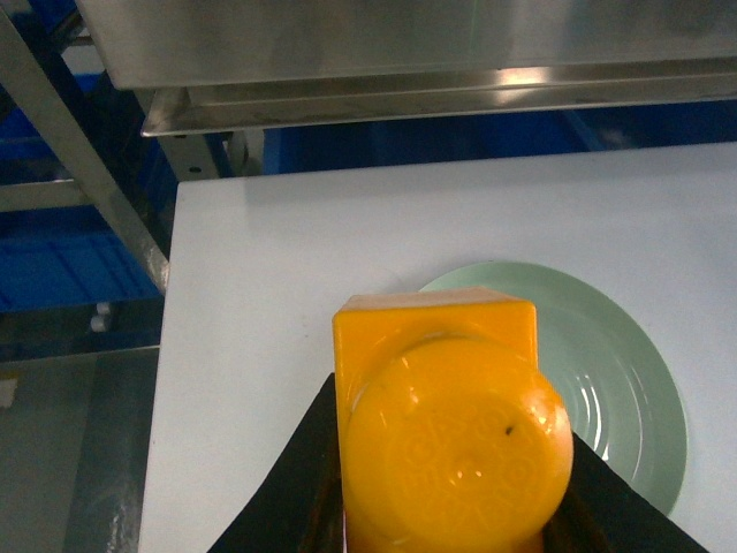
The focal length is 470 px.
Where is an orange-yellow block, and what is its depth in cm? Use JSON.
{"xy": [454, 426], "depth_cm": 6.1}
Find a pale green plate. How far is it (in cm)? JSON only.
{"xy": [602, 363], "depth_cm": 29.5}
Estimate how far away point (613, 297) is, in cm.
32.4
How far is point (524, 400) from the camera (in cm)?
6.2
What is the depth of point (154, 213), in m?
0.537
